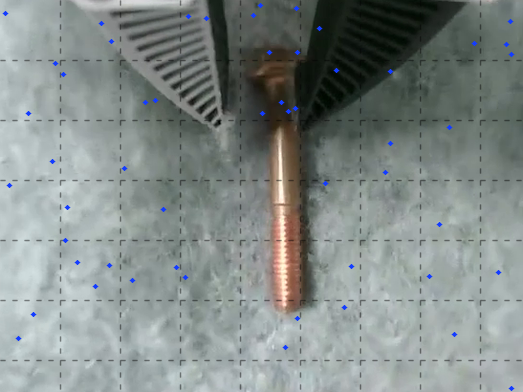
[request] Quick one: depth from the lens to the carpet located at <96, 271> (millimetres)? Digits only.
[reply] 126
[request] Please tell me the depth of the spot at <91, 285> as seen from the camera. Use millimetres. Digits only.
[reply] 126
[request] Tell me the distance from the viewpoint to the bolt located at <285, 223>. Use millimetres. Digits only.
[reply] 123
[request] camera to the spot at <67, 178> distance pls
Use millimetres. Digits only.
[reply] 129
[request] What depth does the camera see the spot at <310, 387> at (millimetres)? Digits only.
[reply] 124
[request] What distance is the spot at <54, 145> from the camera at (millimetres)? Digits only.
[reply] 130
